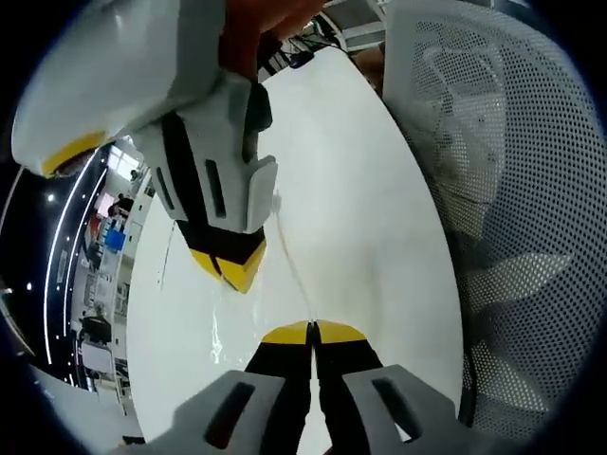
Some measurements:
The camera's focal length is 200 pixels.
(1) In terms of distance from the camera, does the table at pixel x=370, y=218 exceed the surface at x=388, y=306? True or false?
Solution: true
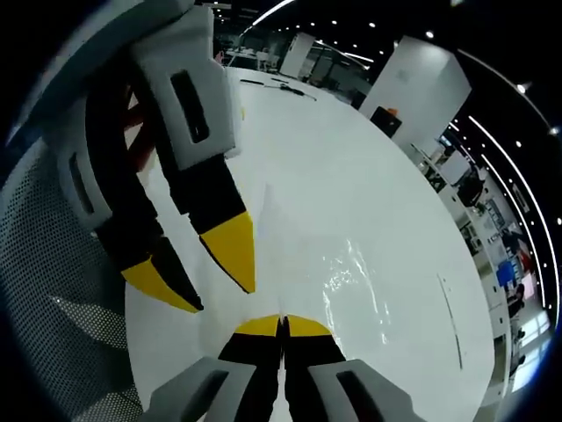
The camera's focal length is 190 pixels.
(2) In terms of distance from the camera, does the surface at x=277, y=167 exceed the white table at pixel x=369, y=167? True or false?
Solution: false
